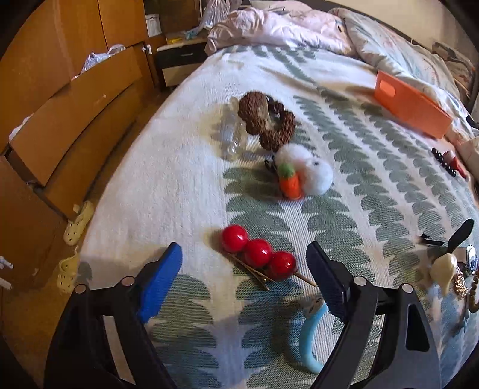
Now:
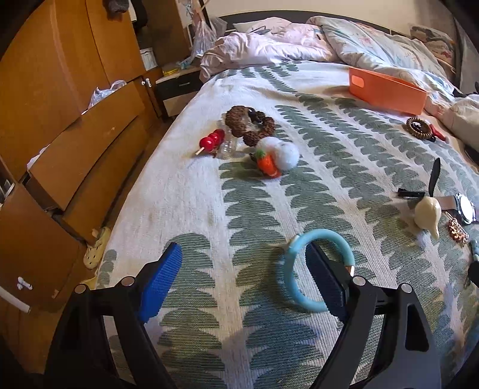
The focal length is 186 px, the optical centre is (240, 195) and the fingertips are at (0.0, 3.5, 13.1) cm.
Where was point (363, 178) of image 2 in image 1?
[392, 215]
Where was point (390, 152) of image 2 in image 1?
[417, 183]
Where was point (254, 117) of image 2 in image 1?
[271, 107]
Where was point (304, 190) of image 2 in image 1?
[330, 225]
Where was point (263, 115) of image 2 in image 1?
[282, 108]
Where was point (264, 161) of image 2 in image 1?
[290, 182]
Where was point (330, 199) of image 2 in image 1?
[357, 240]
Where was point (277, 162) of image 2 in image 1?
[306, 186]
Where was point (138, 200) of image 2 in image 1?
[116, 204]
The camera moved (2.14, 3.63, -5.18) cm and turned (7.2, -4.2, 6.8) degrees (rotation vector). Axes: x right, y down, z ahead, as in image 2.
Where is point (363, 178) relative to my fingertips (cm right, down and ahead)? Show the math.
Same point in image 1: (392, 215)
Lens distortion: too large to triangulate
Depth ≈ 17.3 cm
Right of the camera ≈ 13.8 cm
Down from the camera ≈ -1.9 cm
From the fingertips = (right, down, depth) − fingertips = (13.8, -1.9, 17.3) − (0.0, 3.5, 13.1) = (13.8, -5.4, 4.2) cm
Is that point where the fingertips would close? no
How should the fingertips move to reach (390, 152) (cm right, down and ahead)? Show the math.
Same point in image 1: (417, 183)
Lens distortion: too large to triangulate
Depth ≈ 18.9 cm
Right of the camera ≈ 20.7 cm
Down from the camera ≈ -6.0 cm
From the fingertips = (right, down, depth) − fingertips = (20.7, -6.0, 18.9) − (0.0, 3.5, 13.1) = (20.7, -9.5, 5.8) cm
Is that point where the fingertips would close? no
